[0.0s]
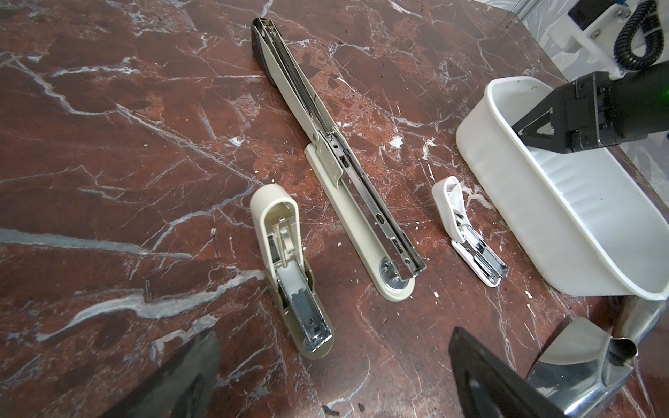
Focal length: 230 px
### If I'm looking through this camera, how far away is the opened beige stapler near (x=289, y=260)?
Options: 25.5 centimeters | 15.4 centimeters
15.4 centimeters

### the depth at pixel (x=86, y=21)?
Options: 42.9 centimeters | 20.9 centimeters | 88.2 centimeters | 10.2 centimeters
20.9 centimeters

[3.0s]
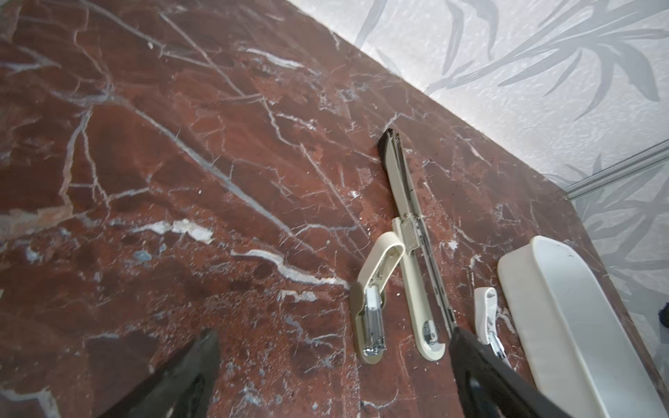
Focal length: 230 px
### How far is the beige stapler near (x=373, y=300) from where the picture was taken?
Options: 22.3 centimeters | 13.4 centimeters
22.3 centimeters

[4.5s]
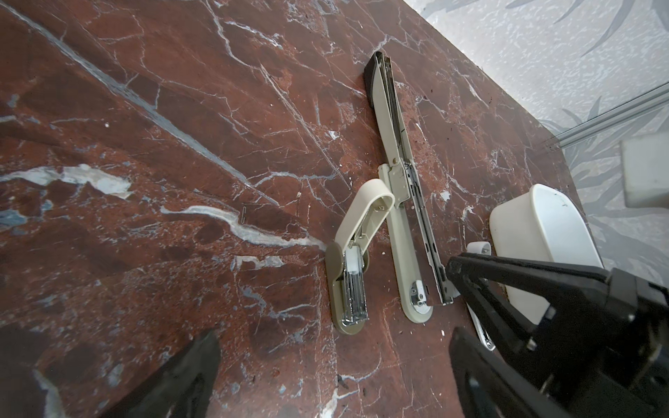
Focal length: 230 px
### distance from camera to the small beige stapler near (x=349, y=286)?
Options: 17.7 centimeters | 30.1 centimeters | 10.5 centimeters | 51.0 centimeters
17.7 centimeters

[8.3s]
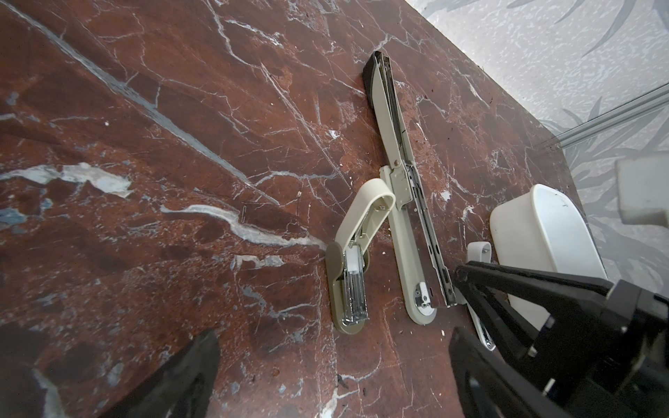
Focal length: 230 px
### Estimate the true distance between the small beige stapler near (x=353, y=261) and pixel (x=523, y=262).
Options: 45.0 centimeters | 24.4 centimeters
24.4 centimeters

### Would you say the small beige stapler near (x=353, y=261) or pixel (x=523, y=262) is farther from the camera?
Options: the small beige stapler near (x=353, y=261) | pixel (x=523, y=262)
pixel (x=523, y=262)

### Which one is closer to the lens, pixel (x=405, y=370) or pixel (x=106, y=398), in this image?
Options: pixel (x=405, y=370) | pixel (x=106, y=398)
pixel (x=106, y=398)

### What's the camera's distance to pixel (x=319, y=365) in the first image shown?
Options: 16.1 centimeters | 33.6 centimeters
16.1 centimeters

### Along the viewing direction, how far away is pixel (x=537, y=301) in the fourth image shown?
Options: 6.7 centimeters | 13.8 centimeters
13.8 centimeters

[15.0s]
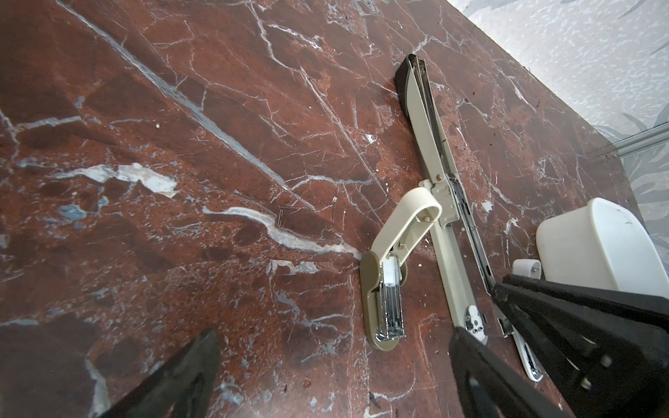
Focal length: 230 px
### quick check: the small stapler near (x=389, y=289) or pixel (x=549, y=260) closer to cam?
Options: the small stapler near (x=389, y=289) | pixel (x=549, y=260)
the small stapler near (x=389, y=289)

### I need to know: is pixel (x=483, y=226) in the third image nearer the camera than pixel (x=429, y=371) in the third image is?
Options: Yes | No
No

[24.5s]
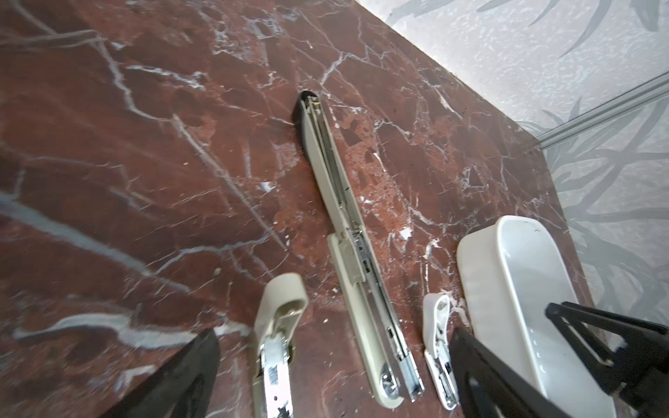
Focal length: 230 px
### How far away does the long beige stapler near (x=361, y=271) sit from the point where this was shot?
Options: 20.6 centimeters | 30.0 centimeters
20.6 centimeters

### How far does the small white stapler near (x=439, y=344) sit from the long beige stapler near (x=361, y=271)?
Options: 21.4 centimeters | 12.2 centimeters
12.2 centimeters

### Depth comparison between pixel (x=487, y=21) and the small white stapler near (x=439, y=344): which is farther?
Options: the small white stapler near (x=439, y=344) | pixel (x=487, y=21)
pixel (x=487, y=21)

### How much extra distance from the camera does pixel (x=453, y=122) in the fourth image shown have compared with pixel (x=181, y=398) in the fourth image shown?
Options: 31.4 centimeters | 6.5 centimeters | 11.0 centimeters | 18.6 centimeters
31.4 centimeters

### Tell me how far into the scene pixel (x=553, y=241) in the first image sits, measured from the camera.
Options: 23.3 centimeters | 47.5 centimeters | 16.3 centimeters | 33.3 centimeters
23.3 centimeters

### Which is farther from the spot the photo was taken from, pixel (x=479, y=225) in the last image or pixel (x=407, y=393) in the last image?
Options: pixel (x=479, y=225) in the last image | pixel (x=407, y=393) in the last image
pixel (x=479, y=225) in the last image

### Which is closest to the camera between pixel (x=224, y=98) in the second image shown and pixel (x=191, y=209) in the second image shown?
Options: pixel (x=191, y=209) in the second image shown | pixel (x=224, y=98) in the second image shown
pixel (x=191, y=209) in the second image shown

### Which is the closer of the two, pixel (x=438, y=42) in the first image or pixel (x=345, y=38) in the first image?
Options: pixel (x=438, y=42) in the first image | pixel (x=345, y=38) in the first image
pixel (x=345, y=38) in the first image

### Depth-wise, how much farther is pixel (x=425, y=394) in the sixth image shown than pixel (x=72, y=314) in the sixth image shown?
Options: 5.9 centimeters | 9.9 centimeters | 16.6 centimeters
9.9 centimeters

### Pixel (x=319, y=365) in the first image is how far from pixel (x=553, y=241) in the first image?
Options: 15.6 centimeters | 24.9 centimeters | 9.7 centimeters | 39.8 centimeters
24.9 centimeters

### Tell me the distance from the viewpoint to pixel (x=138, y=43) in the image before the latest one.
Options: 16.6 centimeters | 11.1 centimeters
16.6 centimeters

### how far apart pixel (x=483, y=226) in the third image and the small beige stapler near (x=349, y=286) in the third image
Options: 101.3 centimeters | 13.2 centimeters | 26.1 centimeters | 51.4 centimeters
26.1 centimeters

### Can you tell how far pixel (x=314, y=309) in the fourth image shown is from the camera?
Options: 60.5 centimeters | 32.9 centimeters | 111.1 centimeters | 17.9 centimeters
17.9 centimeters

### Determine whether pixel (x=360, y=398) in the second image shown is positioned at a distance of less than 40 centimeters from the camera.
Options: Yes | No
Yes

